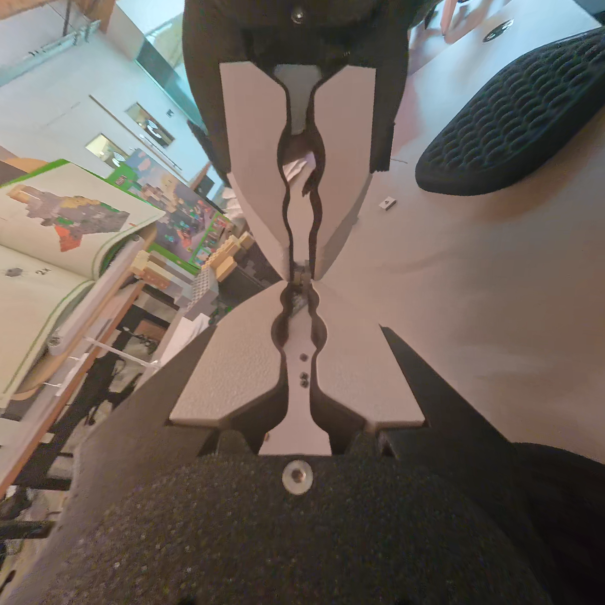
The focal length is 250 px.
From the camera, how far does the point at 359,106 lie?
109 millimetres

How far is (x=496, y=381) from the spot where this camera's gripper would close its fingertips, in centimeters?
13.5

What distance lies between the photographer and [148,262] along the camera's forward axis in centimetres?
29.3

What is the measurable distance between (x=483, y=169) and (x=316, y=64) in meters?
0.192

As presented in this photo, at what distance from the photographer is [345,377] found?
0.245ft

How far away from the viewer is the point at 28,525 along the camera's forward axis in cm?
127.8

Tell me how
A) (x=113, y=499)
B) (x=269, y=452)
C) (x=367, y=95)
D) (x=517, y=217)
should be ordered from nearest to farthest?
(x=113, y=499)
(x=367, y=95)
(x=517, y=217)
(x=269, y=452)

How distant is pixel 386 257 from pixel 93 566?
27.9cm

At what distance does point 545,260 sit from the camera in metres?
0.174

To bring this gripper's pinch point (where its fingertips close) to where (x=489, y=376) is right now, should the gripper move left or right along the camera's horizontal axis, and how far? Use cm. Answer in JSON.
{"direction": "right", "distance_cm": 12.0}

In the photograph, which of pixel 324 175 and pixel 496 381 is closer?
pixel 324 175

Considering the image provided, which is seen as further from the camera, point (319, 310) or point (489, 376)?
point (489, 376)

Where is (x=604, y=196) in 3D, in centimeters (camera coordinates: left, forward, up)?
(-20.5, 17.2, 7.2)

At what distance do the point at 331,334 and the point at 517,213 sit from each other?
21.6 cm

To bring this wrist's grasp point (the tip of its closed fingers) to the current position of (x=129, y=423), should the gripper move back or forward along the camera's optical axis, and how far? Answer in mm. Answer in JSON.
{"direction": "back", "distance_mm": 82}

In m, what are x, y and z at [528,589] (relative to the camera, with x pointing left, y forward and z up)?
(-0.033, 0.038, -0.042)

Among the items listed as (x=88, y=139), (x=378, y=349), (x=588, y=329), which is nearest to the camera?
(x=378, y=349)

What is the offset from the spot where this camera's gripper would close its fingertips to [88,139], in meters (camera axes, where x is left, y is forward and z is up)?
(3.444, 3.941, 2.620)

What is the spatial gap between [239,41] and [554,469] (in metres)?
0.227

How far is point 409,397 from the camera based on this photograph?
69 mm

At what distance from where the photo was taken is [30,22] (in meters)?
3.569

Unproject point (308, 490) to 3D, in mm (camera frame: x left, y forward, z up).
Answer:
(-1, 48, -35)

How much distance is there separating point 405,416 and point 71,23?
270.17 inches

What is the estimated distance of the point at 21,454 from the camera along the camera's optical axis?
1098 mm

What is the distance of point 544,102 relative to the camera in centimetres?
22.2

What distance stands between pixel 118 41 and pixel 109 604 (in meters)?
7.168

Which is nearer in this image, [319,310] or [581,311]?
[319,310]
